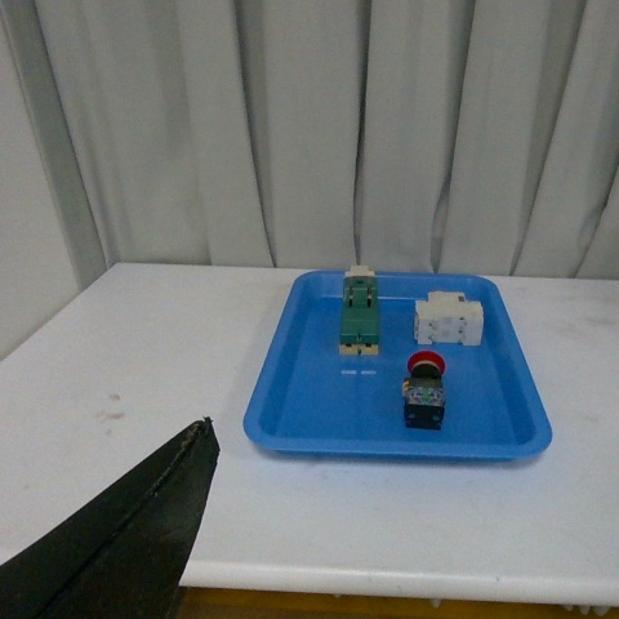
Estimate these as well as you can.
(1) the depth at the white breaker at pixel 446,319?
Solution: Around 57.6 cm.
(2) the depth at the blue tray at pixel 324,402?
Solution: Around 50.1 cm.
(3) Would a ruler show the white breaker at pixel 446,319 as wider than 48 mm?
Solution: Yes.
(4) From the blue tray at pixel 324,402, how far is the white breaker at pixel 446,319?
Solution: roughly 17.0 cm
